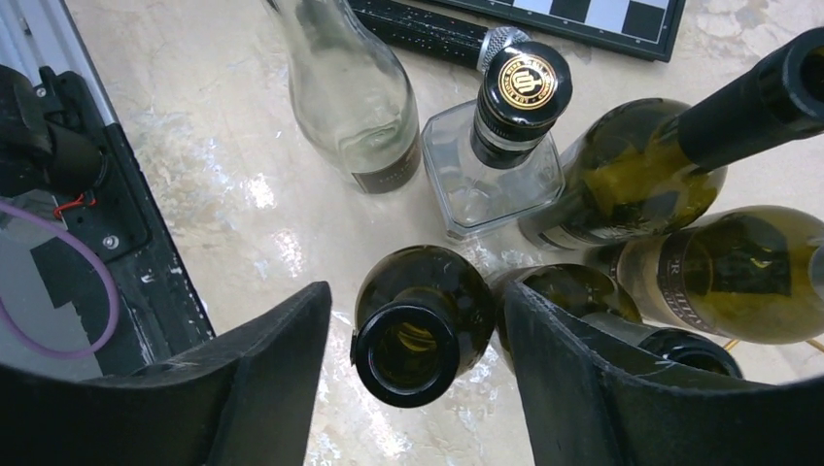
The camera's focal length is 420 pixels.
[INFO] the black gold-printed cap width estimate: 2.8 cm.
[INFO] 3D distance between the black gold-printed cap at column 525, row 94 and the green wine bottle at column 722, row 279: 15.8 cm.
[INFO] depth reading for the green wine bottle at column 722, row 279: 21.2 cm.
